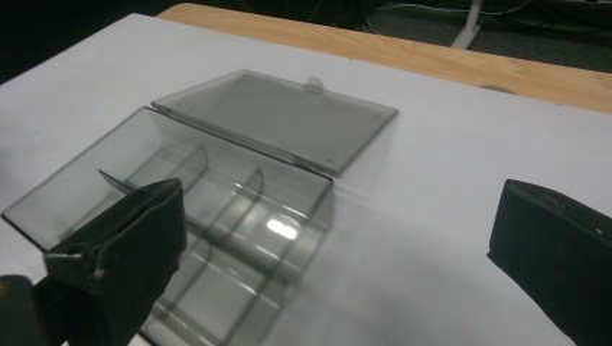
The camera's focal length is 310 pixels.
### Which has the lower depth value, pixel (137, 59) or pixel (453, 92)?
Pixel (453, 92) sits closer.

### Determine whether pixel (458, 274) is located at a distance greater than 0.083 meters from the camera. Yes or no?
yes

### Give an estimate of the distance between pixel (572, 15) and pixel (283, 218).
I'd say 1.963 meters.

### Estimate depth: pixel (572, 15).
1.487 meters or so.

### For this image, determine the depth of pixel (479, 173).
Approximately 0.234 meters.

